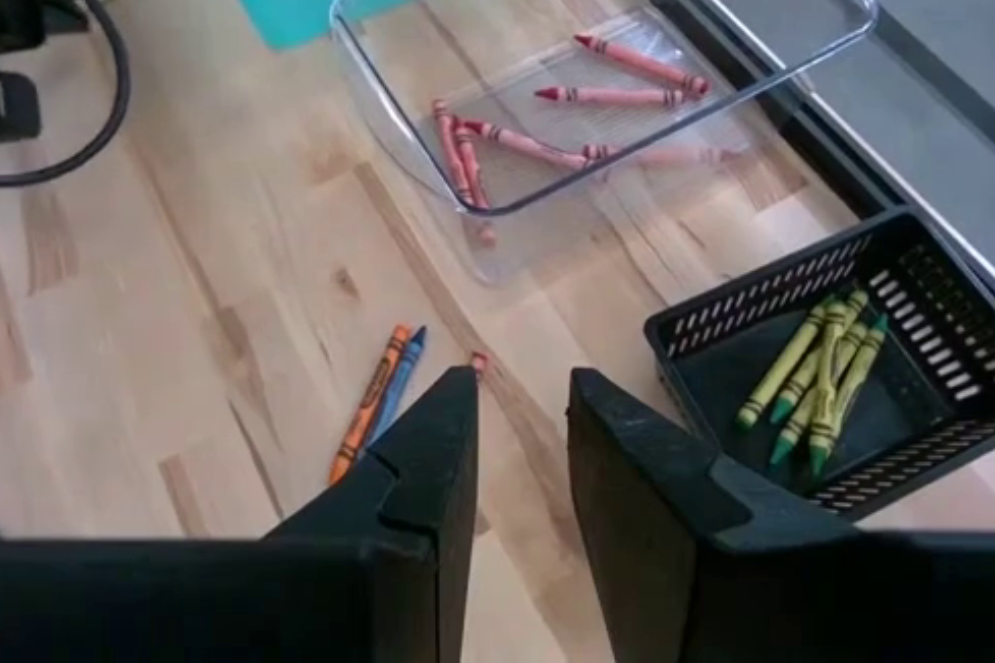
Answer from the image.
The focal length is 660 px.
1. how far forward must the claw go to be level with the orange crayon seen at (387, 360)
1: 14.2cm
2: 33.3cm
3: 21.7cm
3
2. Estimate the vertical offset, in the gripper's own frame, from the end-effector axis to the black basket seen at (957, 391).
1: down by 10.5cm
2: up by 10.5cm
1
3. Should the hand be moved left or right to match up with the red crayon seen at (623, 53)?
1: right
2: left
1
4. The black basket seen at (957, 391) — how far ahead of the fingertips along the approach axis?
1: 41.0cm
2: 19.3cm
2
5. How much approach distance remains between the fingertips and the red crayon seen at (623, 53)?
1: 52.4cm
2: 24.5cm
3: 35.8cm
3
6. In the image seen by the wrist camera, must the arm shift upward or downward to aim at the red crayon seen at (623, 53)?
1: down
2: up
2
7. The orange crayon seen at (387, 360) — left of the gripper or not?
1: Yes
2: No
1
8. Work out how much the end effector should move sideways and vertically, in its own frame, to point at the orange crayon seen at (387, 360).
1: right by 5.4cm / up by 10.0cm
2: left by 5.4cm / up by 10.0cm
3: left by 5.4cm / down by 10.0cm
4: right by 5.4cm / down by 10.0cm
3
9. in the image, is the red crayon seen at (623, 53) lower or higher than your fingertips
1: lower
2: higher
2
